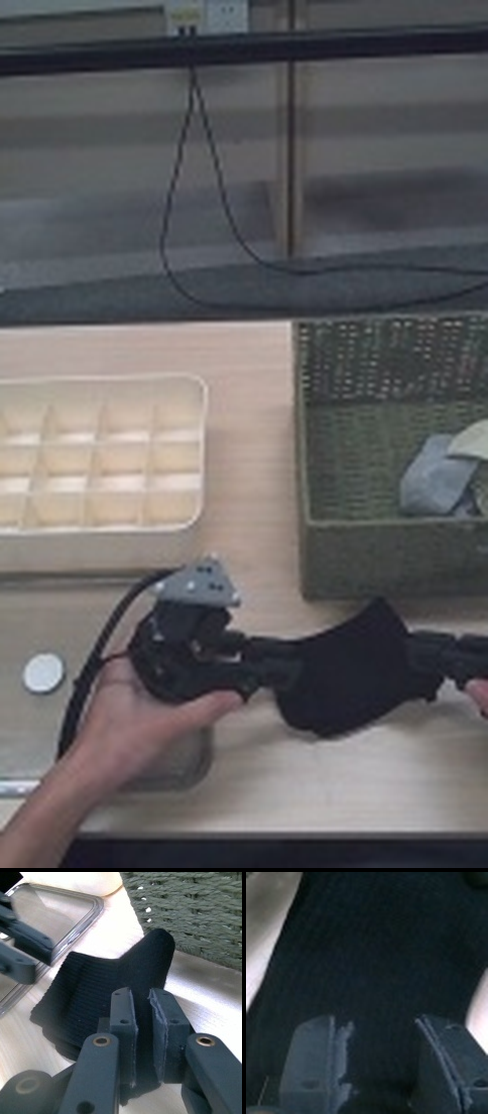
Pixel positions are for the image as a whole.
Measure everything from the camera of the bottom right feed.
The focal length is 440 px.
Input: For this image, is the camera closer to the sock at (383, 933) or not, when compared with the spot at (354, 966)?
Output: No.
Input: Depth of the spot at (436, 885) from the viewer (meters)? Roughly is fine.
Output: 0.18 meters.
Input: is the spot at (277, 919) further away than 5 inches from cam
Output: Yes.
